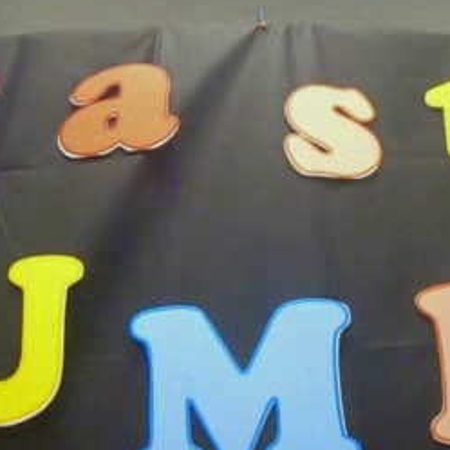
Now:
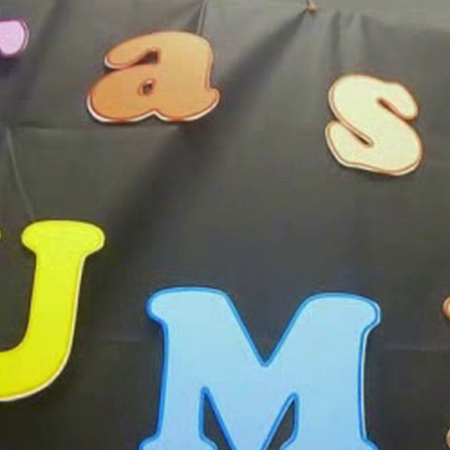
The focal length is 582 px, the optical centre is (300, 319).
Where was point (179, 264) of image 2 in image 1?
[157, 285]
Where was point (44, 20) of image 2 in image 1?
[10, 65]
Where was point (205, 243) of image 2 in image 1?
[179, 263]
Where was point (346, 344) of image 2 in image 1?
[320, 346]
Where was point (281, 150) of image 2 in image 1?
[244, 167]
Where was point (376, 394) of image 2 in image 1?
[355, 392]
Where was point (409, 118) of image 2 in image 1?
[366, 121]
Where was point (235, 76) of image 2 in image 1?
[194, 101]
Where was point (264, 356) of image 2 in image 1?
[243, 365]
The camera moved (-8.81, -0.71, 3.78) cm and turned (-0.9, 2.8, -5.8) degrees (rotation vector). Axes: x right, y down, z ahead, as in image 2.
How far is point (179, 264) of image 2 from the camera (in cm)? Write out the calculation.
Match in image 1: (157, 285)
Lens distortion: too large to triangulate
Depth by eye ≈ 89.5 cm
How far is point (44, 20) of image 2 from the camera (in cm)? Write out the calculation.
Match in image 1: (10, 65)
Lens distortion: too large to triangulate
Depth by eye ≈ 97.3 cm
